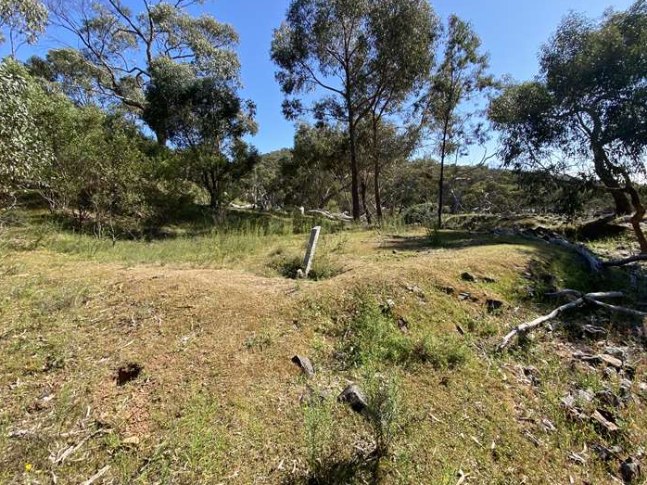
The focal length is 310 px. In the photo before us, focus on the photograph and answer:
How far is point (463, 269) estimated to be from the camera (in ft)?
14.5

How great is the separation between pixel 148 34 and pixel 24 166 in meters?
14.9

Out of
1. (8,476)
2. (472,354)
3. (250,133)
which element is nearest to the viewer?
(8,476)

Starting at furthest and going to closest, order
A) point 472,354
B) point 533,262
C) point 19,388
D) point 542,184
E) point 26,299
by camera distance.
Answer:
point 542,184 > point 533,262 > point 26,299 > point 472,354 > point 19,388

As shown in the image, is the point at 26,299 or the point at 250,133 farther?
the point at 250,133

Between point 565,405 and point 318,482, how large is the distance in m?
2.01

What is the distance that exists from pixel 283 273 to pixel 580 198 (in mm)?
8413

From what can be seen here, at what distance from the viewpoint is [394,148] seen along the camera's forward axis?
17.7 meters

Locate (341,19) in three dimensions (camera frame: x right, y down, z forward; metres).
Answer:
(0.72, -8.86, 11.85)

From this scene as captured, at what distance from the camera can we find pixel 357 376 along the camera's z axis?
259cm

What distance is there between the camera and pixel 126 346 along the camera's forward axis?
109 inches

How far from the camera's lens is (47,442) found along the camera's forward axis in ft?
6.22

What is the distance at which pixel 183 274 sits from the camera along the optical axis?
4.40m

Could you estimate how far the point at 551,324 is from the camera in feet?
11.5

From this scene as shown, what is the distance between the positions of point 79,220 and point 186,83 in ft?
21.9

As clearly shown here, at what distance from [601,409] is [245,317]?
3.08m

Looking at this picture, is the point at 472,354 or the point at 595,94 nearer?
the point at 472,354

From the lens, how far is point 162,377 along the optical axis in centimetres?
241

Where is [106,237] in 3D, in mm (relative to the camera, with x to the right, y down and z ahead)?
(-5391, -133, 7760)

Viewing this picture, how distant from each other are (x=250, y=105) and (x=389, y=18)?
665 cm

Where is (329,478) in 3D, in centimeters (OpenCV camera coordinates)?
(3, 129, 174)

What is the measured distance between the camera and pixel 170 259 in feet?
19.4
